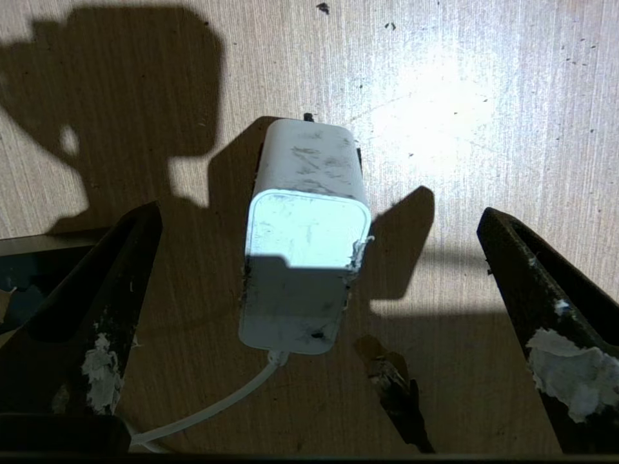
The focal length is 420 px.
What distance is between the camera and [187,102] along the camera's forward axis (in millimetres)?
153

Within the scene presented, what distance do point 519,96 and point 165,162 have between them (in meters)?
0.14

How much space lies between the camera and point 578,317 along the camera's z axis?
87mm

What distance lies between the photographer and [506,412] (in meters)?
0.20

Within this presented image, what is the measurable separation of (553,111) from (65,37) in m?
0.18

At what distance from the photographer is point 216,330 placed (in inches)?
7.10

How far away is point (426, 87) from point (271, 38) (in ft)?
0.19

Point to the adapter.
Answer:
(304, 239)

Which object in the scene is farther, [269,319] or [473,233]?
[473,233]

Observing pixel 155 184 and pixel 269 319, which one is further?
pixel 155 184

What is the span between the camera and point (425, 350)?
0.608 feet

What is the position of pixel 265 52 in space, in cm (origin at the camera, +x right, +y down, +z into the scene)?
(-1.6, -6.5, 15.0)

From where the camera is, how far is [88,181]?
0.16 metres

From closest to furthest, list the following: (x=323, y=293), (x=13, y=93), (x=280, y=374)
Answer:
(x=323, y=293) → (x=13, y=93) → (x=280, y=374)

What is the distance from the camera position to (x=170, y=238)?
0.552 feet

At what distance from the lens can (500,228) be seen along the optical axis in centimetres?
12.0

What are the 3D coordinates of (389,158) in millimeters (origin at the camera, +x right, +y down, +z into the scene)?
(30, -28, 162)

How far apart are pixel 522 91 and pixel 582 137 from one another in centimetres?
3.0
